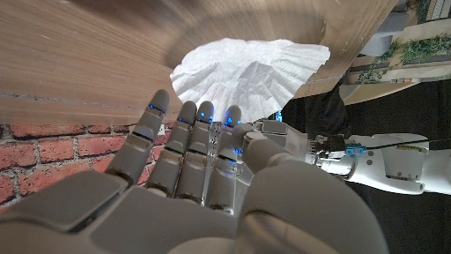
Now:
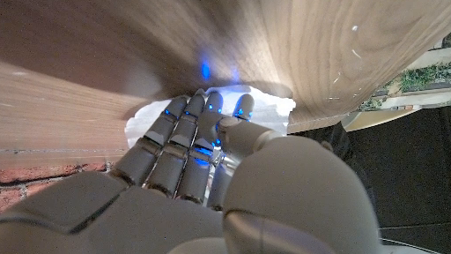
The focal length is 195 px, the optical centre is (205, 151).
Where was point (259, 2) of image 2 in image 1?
out of view
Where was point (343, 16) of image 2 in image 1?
out of view
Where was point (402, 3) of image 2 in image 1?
out of view
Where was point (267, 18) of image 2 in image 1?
out of view
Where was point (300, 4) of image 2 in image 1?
out of view
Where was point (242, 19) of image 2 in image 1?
out of view
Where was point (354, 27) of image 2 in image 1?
out of view
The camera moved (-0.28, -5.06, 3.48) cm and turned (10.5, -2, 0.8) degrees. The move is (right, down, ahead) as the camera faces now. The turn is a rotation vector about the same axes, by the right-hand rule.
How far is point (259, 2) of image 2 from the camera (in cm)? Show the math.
Same point in image 1: out of view, so can't triangulate
Estimated depth ≈ 8.0 cm
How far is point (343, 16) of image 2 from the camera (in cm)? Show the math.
Same point in image 1: out of view, so can't triangulate
Estimated depth ≈ 9.9 cm
